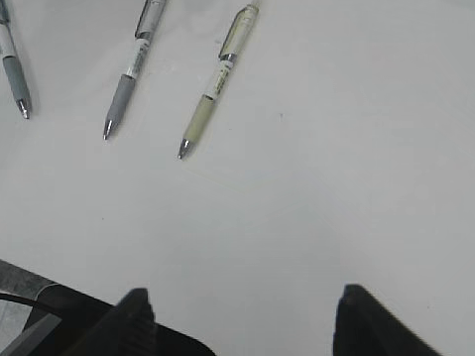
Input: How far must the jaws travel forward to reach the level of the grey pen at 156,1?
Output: approx. 34.2 centimetres
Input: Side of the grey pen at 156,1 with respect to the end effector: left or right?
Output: left
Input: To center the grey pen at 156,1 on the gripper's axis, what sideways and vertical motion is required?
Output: left: 6.5 centimetres / up: 5.4 centimetres
